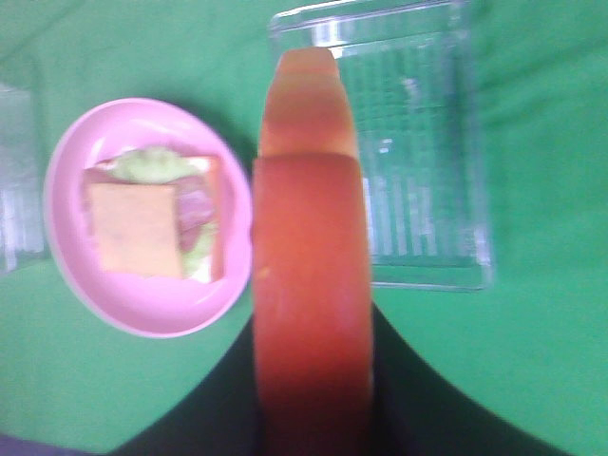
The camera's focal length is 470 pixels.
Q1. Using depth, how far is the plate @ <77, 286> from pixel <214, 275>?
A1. 127 millimeters.

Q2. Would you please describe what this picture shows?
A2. The picture shows a reddish-orange gripper part above a green surface, with a pink plate of sandwich-like food and clear containers nearby.

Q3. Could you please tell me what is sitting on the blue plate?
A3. The plate is actually pink, and it holds what looks like a sandwich with bread and leafy green filling.

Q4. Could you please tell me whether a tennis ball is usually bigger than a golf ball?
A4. Yes, a tennis ball is bigger than a golf ball.

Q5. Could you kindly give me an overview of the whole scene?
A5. A green surface is seen from above, with a pink plate holding bread and leafy filling on the left. A clear rectangular container lies behind the reddish-orange gripper part in the middle, and part of another clear container shows at the left edge. The right side of the surface is mostly empty.

